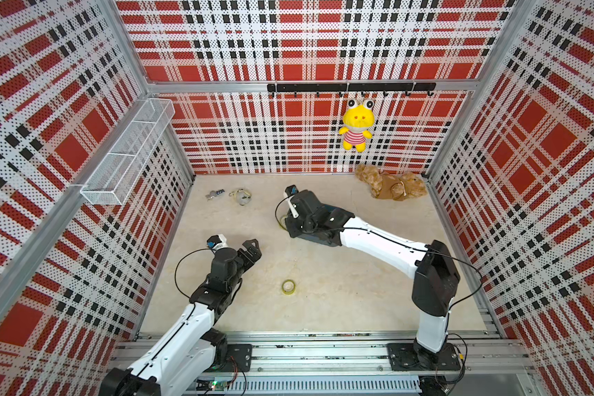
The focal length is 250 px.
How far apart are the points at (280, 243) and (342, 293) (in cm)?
29.3
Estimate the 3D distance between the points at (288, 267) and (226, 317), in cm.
26.6
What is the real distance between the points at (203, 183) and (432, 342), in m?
1.090
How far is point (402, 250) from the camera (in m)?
0.506
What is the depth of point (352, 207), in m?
1.122
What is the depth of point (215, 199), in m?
1.146
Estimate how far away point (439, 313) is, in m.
0.486
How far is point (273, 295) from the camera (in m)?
0.874
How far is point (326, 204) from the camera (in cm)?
104.8
